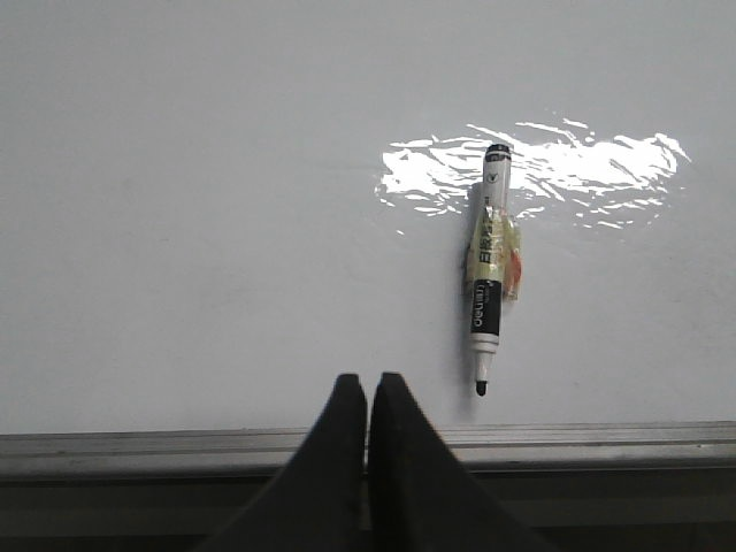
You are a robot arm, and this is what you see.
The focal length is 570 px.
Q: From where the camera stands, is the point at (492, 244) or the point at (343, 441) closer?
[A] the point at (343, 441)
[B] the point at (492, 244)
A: [A]
